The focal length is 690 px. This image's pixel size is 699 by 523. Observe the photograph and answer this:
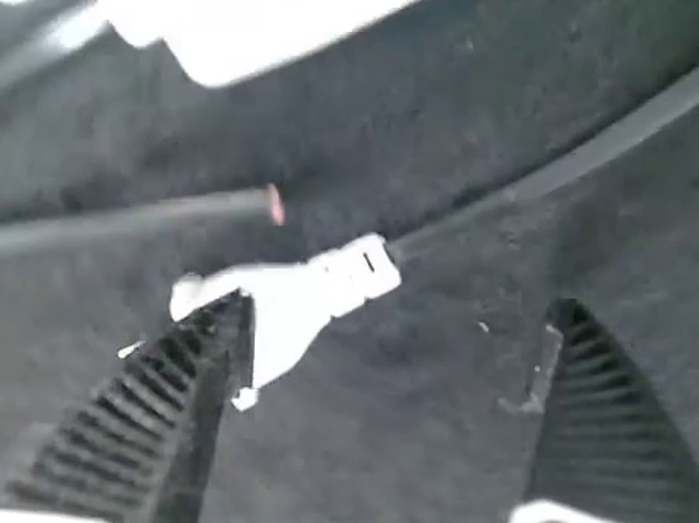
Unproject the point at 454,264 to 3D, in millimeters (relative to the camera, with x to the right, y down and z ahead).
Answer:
(20, 0, 132)

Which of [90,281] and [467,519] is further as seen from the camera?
[467,519]

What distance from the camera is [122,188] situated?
12.1cm

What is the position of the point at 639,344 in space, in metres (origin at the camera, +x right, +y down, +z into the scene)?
(0.057, 0.016, 0.144)

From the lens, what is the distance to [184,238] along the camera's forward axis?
0.419ft

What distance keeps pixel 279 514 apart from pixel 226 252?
0.077 m

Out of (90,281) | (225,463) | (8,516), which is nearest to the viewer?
(8,516)

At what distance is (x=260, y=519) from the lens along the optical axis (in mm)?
174

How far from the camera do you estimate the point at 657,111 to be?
0.380 ft

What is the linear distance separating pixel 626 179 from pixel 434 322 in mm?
44

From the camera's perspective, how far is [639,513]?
0.084 m

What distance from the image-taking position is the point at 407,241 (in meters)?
0.129

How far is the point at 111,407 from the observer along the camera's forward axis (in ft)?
0.312

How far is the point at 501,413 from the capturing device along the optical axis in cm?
15.5

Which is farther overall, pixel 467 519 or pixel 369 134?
pixel 467 519

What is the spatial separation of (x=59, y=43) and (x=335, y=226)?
56 millimetres
